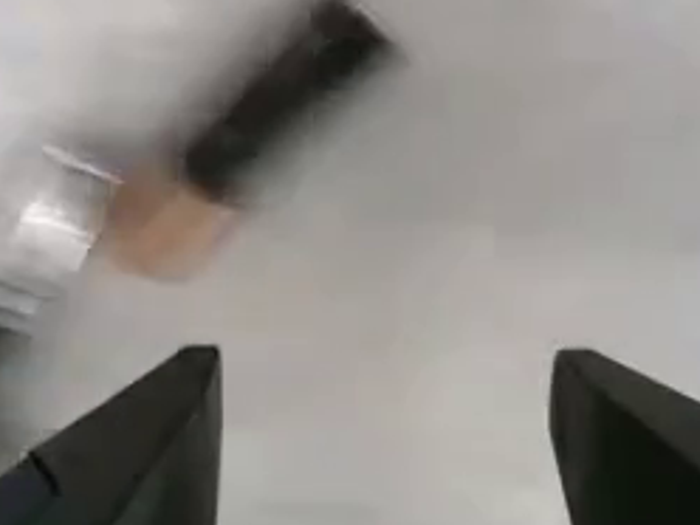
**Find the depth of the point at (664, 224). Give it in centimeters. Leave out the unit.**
13.8

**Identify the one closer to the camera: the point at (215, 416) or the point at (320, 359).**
point at (215, 416)

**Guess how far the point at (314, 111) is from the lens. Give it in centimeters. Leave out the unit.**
13.2

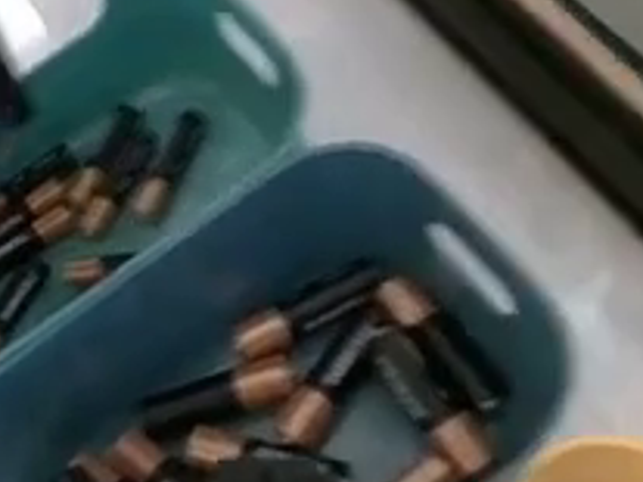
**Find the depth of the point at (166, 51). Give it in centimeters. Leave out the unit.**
36.4

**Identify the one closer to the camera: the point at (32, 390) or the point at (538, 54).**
point at (32, 390)

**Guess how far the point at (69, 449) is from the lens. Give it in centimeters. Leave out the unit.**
30.3

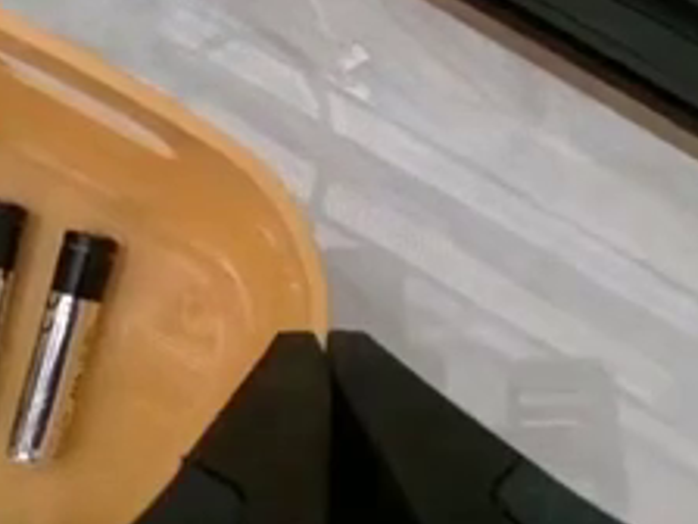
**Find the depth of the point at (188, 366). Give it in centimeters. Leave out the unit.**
18.6

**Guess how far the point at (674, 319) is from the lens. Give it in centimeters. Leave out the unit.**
19.4

